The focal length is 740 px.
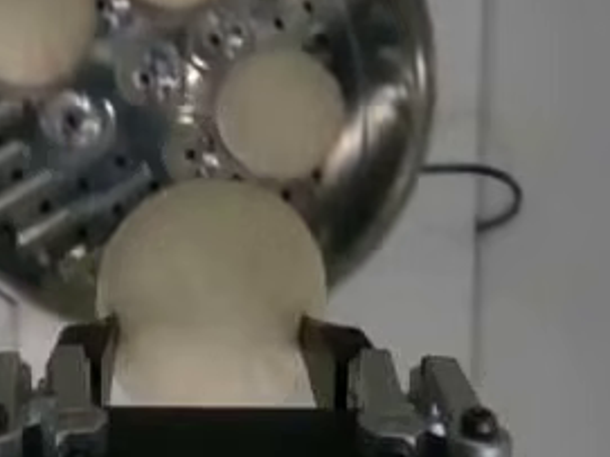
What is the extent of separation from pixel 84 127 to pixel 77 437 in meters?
0.287

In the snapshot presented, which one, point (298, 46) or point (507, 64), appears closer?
point (298, 46)

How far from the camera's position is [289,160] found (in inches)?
16.41

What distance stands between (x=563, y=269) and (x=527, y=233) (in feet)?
0.145

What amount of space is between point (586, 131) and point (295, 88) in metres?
0.399

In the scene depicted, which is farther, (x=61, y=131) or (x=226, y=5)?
(x=226, y=5)

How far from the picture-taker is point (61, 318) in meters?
0.321

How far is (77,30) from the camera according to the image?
36.7 cm

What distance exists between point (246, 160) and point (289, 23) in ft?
0.320

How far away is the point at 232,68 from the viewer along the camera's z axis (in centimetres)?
42.5

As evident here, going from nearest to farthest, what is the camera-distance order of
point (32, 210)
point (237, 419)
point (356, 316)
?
point (237, 419) → point (32, 210) → point (356, 316)

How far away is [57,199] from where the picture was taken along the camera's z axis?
1.277ft

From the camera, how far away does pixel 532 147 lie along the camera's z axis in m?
0.691

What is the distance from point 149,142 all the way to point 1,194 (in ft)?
0.292

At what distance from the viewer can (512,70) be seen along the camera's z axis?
69.1cm

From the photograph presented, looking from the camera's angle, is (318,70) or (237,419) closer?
(237,419)

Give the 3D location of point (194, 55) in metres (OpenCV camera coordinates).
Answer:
(-0.066, -0.103, 0.429)

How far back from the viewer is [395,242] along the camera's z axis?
63.5 cm

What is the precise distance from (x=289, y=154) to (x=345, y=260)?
7.1 cm

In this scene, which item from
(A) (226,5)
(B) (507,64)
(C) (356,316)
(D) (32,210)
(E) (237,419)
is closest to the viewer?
(E) (237,419)

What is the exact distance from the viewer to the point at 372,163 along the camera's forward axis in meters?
0.416

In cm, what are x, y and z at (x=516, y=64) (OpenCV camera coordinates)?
(18.6, -14.9, 69.2)

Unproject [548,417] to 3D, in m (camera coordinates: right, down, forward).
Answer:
(0.193, 0.152, 0.658)
